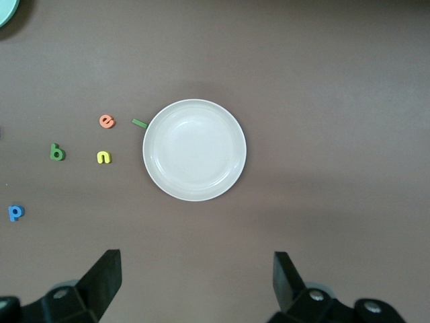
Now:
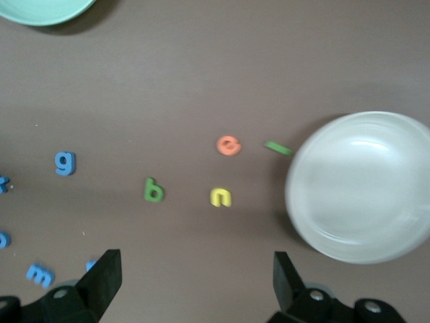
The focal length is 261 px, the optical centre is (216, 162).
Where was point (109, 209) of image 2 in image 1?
[25, 165]
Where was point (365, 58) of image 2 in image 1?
[193, 65]
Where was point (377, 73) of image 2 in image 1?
[202, 75]
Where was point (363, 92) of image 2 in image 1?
[194, 87]
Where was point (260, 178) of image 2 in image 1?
[129, 144]
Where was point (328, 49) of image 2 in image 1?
[169, 58]
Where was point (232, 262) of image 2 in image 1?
[114, 203]
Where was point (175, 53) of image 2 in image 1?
[68, 58]
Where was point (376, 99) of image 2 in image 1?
[202, 92]
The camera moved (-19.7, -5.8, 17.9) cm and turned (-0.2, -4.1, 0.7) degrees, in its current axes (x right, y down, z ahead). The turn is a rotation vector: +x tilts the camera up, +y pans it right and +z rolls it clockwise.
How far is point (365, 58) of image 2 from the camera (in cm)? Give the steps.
Same point in image 1: (193, 65)
Lens distortion: small
With the camera's turn undone = (193, 65) rotated by (0.2, 4.1, -0.7) degrees = (211, 65)
Parallax in x = 211 - 365 = -154 px
Pixels from centre = 211 - 216 = -5 px
Depth = (focal length * move right - pixels from centre * move ahead) / parallax = (261 * (-19.7) - (-5) * 17.9) / (-154) = (-5141.7 - (-89.5)) / (-154) = -5052.2 / (-154) = 32.8 cm
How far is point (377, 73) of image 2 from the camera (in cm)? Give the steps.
Same point in image 1: (202, 75)
Lens distortion: small
With the camera's turn undone = (202, 75) rotated by (0.2, 4.1, -0.7) degrees = (220, 74)
Parallax in x = 220 - 377 = -157 px
Pixels from centre = 220 - 216 = 4 px
Depth = (focal length * move right - pixels from centre * move ahead) / parallax = (261 * (-19.7) - 4 * 17.9) / (-157) = (-5141.7 - 71.6) / (-157) = -5213.3 / (-157) = 33.2 cm
